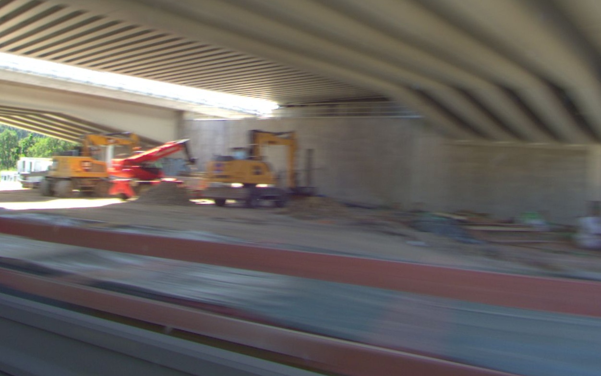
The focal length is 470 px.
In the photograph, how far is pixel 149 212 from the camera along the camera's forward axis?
1994 cm

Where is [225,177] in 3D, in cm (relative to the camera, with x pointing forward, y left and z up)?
(2352, 378, 48)

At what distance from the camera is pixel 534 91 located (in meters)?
19.1

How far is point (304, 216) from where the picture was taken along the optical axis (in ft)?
64.1

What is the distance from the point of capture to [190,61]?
22352 mm

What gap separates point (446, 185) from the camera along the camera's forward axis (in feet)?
94.8

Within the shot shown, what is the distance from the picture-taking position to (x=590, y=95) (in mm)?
18943

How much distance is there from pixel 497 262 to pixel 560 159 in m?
13.9

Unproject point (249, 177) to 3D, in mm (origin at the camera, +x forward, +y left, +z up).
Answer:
(23725, 2628, 483)

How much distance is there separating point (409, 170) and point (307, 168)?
6.72 metres

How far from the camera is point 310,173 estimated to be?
32.5m

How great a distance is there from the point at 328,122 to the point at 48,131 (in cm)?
2457

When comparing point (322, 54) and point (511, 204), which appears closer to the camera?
point (322, 54)

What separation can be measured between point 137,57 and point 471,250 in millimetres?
16357

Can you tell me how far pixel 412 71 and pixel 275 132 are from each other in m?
16.1

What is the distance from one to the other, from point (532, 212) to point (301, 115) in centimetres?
1625

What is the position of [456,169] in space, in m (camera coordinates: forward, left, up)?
(28.65, -8.90, 1.09)

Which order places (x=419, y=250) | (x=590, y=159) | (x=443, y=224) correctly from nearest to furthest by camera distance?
(x=419, y=250) < (x=443, y=224) < (x=590, y=159)

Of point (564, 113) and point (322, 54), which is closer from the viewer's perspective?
point (322, 54)

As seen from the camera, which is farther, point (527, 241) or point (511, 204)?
point (511, 204)

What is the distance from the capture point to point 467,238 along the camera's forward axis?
2138 cm

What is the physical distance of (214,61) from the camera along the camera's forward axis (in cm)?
2236

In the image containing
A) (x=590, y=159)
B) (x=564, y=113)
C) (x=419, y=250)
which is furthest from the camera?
(x=590, y=159)
